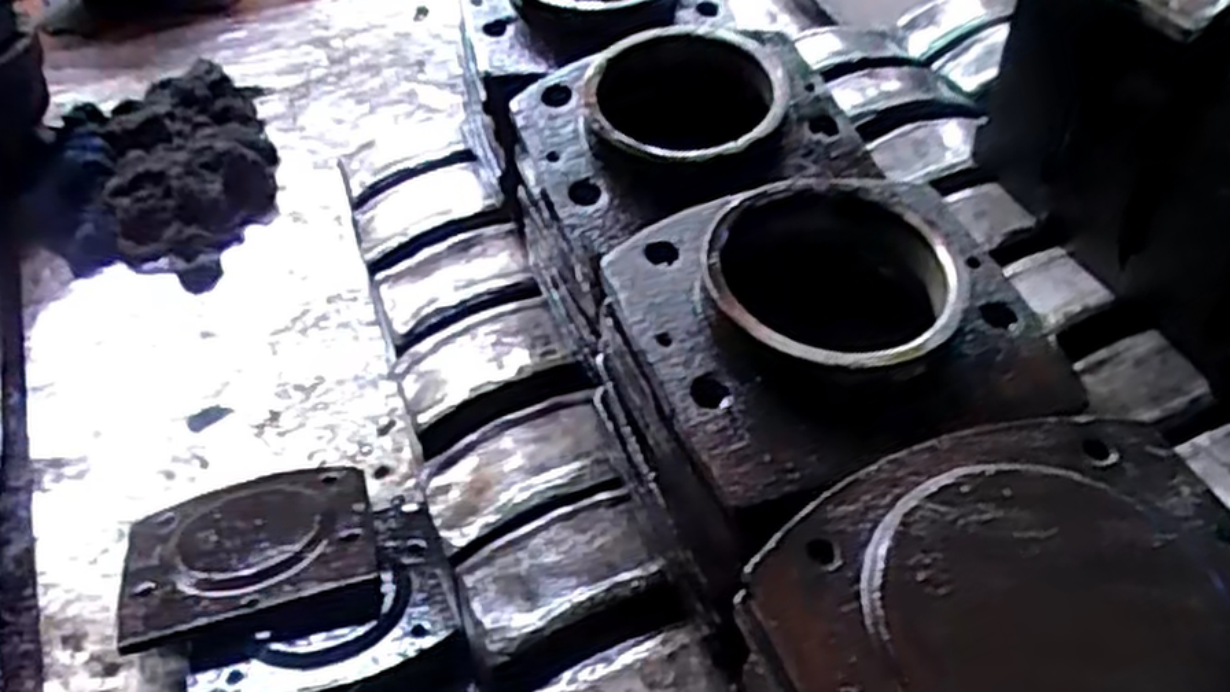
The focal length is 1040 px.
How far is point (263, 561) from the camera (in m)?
0.681
